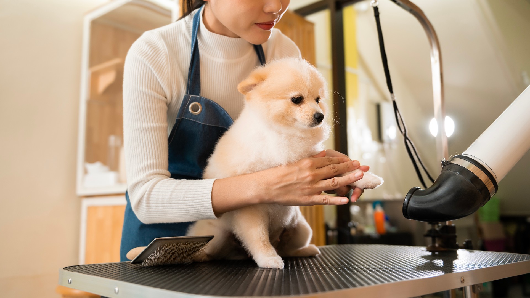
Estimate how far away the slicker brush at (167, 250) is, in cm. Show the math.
Opposite edges: (131, 262), (213, 236)
True size parallel to the image plane ≈ 19.5 cm
Size in pixels = √((213 - 131)² + (262 - 236)²) = 86 px
Focal length ≈ 360 px
Depth = focal length · true size / size in pixels = 360 · 19.5 / 86 = 81.6 cm
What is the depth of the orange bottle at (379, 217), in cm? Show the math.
Opposite edges: (378, 204), (380, 234)
True size parallel to the image plane ≈ 28.1 cm
Size in pixels = √((380 - 378)² + (234 - 204)²) = 30 px
Depth = focal length · true size / size in pixels = 360 · 28.1 / 30 = 337.2 cm
